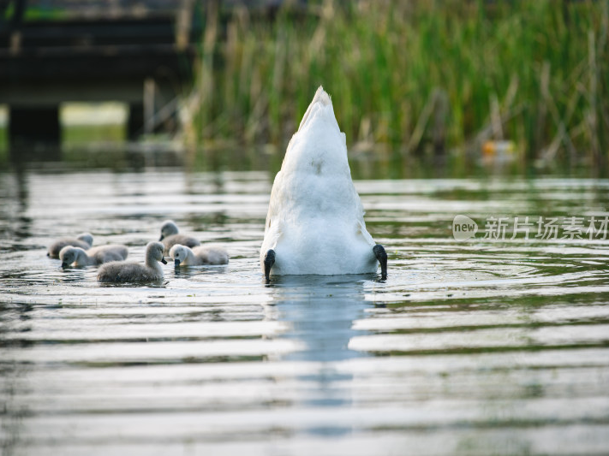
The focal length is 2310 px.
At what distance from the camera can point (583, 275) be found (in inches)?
499

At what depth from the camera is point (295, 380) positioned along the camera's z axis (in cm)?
784

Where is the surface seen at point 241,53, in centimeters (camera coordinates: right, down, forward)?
(-116, -320, 4225)

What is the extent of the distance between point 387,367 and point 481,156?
26.6 metres

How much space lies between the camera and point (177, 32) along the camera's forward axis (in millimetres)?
54119

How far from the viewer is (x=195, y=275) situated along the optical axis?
13577 mm

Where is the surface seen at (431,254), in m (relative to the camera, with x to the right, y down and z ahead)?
(0.82, 0.17, 14.84)

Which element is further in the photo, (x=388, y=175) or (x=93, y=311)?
(x=388, y=175)

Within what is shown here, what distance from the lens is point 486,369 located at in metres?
8.16

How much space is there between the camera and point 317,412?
7059 mm

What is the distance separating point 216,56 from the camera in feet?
144

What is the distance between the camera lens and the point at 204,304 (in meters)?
11.2

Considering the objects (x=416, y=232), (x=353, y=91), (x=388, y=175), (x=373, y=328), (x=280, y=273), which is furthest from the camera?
(x=353, y=91)

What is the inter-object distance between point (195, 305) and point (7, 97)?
4444 cm

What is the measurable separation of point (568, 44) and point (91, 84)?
2656cm

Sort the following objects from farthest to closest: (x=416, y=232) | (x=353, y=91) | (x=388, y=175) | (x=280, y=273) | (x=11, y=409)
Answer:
1. (x=353, y=91)
2. (x=388, y=175)
3. (x=416, y=232)
4. (x=280, y=273)
5. (x=11, y=409)

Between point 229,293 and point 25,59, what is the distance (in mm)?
41003

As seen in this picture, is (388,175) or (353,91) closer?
(388,175)

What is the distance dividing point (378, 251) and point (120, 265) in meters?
1.57

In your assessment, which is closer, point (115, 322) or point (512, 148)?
point (115, 322)

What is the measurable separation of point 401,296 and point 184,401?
164 inches

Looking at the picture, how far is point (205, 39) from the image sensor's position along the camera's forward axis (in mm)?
43528

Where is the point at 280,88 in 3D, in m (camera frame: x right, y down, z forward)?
(-0.41, -2.38, 39.34)
